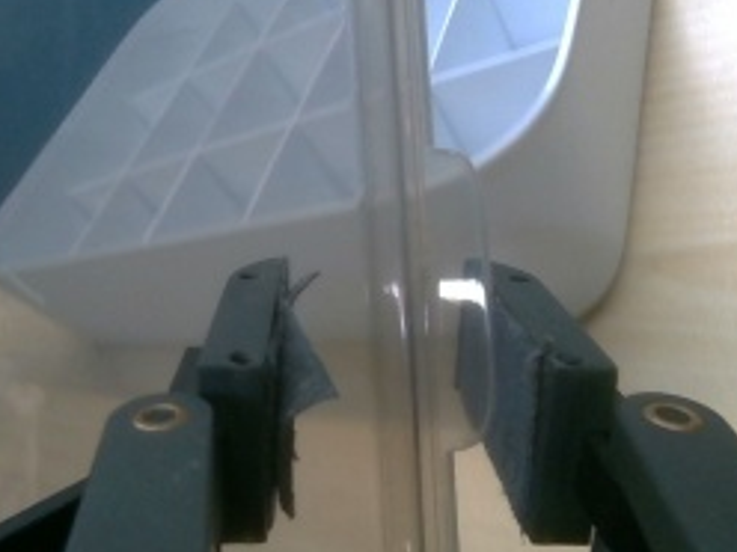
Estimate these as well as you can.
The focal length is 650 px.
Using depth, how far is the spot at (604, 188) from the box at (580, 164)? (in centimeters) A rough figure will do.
2
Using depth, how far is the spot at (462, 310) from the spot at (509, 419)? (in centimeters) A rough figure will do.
2
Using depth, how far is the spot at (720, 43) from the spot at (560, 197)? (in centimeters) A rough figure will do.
13
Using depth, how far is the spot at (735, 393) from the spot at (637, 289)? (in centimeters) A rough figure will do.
4
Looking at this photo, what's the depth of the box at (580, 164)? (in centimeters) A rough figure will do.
17
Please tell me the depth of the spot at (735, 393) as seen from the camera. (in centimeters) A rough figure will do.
18
